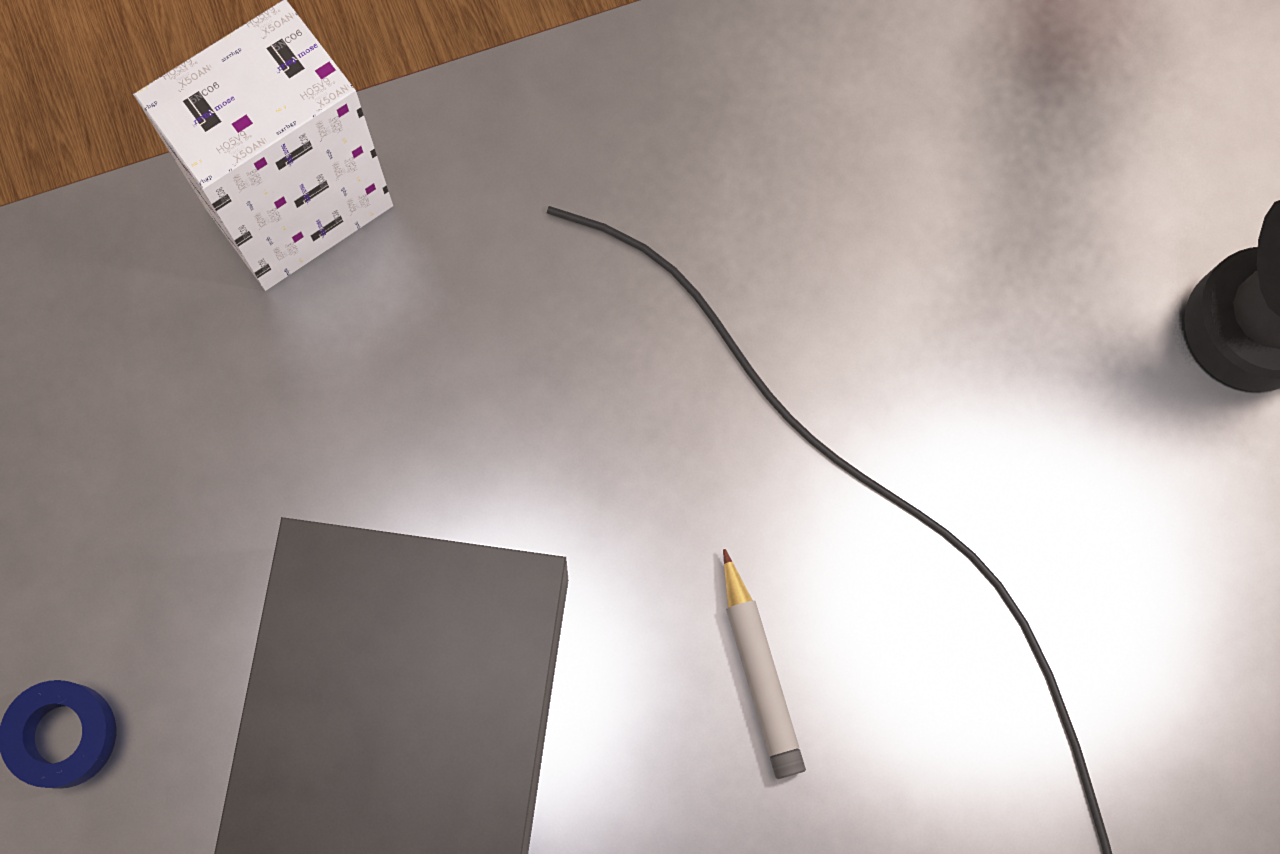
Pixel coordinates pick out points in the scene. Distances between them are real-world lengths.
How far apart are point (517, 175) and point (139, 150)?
1034 mm

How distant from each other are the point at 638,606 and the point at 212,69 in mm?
371

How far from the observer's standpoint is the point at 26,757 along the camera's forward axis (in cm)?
82.3

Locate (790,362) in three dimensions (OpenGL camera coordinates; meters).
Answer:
(0.090, 0.039, -0.912)

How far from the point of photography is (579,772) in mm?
848

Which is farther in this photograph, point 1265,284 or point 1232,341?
point 1232,341

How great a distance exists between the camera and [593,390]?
904 millimetres

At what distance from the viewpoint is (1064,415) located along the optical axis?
0.909 m

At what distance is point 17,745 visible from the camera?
2.706 ft

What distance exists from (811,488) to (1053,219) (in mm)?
230

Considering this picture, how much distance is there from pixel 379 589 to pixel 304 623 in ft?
0.136

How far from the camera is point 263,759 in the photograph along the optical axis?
2.509ft

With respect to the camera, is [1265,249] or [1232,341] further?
[1232,341]

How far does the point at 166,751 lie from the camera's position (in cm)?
84.5

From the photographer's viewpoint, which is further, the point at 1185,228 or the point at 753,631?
the point at 1185,228

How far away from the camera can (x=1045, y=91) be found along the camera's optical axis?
96.2 centimetres

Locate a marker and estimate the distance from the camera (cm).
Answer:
(761, 676), 84.7 cm

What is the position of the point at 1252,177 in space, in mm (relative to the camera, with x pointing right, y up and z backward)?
(382, 156, -951)
